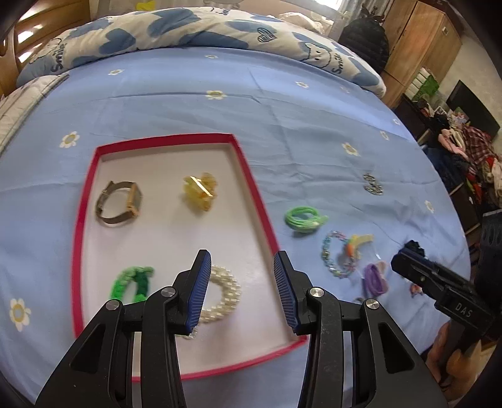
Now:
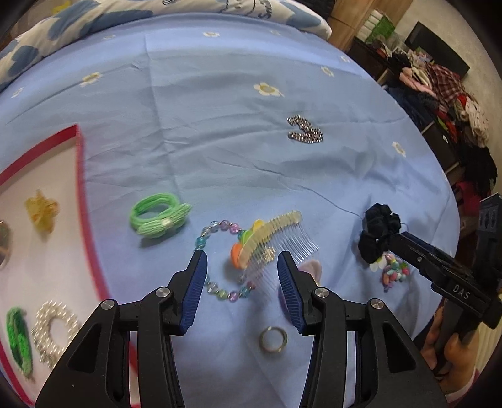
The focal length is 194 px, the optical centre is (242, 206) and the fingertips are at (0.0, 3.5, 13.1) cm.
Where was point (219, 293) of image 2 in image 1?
[335, 271]
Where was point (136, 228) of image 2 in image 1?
[293, 224]
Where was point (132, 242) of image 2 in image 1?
[286, 232]
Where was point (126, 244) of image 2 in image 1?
[282, 233]
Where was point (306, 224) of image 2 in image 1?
[375, 244]
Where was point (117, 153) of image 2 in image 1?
[264, 169]
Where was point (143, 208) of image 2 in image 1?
[294, 213]
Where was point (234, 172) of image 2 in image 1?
[340, 204]
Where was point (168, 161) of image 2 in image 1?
[302, 187]
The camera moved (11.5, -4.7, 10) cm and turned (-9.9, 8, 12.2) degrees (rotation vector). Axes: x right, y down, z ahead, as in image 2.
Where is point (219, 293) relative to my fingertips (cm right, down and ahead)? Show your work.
Same point in image 1: (335, 271)
Lens distortion: too large to triangulate
Estimated depth ≈ 14.1 cm
Right of the camera ≈ -1.8 cm
Down from the camera ≈ 6.8 cm
From the fingertips = (right, down, depth) − fingertips = (-1.8, 6.8, 14.1) − (0.0, 3.5, 13.1) = (-1.8, 3.3, 1.0) cm
Would closing now pinch that exact spot? no
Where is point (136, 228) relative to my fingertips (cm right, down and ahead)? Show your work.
Same point in image 1: (293, 224)
Lens distortion: too large to triangulate
Estimated depth ≈ 14.2 cm
Right of the camera ≈ -8.6 cm
Down from the camera ≈ 1.8 cm
From the fingertips = (right, down, depth) − fingertips = (-8.6, 1.8, 14.2) − (0.0, 3.5, 13.1) = (-8.6, -1.7, 1.1) cm
Would closing now pinch that exact spot? no
